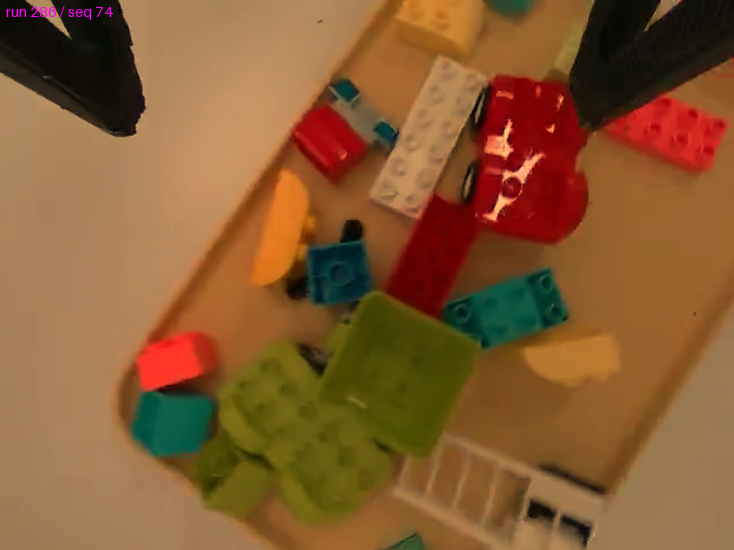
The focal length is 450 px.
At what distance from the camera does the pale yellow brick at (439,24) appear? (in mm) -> 260mm
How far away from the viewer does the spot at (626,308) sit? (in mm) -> 264mm
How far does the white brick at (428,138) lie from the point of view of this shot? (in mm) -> 261mm
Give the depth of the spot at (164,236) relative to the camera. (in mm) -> 275mm
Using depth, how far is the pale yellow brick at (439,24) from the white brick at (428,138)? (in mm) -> 67mm
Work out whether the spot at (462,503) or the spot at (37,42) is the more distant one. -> the spot at (462,503)
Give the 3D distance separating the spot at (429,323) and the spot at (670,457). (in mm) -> 175mm
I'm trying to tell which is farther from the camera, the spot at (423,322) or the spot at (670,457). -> the spot at (670,457)
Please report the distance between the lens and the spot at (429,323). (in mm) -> 220mm
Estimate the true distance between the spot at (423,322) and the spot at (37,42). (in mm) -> 184mm
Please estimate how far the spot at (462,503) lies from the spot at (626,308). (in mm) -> 149mm
